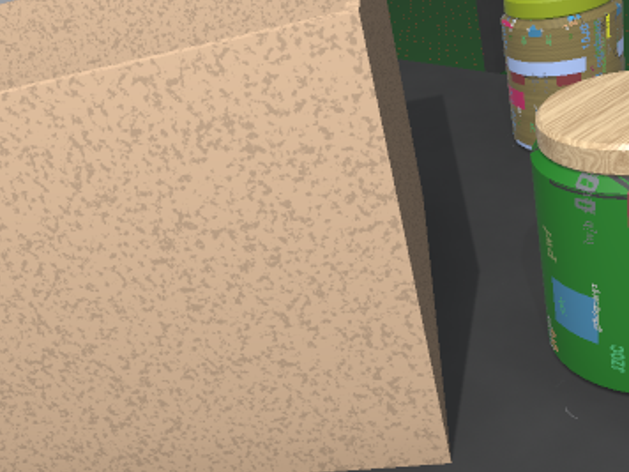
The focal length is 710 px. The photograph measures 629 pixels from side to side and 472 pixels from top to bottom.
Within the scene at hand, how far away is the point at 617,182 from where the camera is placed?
30.0 centimetres

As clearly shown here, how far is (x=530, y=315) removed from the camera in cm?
42.4

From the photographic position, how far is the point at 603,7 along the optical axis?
0.514m

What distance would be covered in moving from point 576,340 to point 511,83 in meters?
0.274

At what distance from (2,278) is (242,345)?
4.40 inches

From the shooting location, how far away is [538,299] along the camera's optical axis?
435 mm

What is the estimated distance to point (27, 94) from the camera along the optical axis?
0.862 ft

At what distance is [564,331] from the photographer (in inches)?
14.33

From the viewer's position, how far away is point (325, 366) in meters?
0.323

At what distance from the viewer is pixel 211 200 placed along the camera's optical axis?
281 mm

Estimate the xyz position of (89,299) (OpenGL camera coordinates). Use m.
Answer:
(-0.101, -0.028, -0.314)

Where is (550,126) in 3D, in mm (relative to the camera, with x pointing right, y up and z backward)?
(103, 48, -319)

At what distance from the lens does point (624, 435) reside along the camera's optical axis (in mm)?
341

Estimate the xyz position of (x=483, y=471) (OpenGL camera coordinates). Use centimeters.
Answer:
(7.8, -10.9, -34.1)
